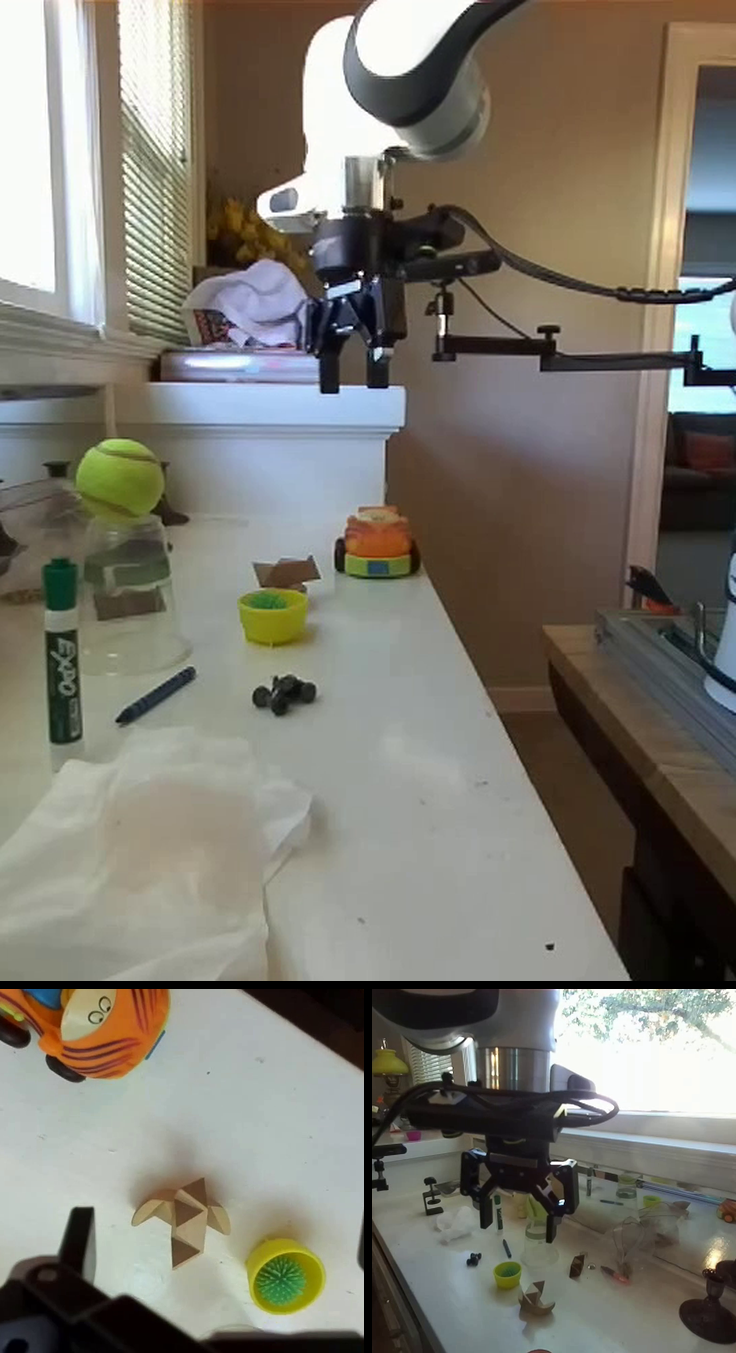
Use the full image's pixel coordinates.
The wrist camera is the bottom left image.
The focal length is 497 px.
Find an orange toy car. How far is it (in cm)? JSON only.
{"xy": [81, 998], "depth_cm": 25.9}
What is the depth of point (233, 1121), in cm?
35.4
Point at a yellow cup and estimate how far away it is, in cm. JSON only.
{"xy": [314, 1277], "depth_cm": 36.5}
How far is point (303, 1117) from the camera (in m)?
0.356
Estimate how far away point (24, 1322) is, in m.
0.112
